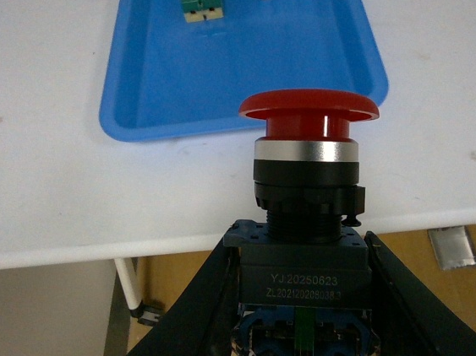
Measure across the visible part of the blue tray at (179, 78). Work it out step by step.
Real span ≈ 27.4 cm
Edge pixels: (112, 45), (375, 45)
Apparent span = 375 - 112 = 263 px
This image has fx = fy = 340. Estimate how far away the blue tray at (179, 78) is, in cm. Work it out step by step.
Depth = focal length * real span / apparent span = 340 * 27.4 / 263 = 35.4 cm
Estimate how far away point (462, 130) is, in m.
0.317
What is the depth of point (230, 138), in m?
0.328
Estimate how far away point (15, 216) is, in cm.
30.7
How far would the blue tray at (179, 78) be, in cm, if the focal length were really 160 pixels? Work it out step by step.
Depth = focal length * real span / apparent span = 160 * 27.4 / 263 = 16.7 cm
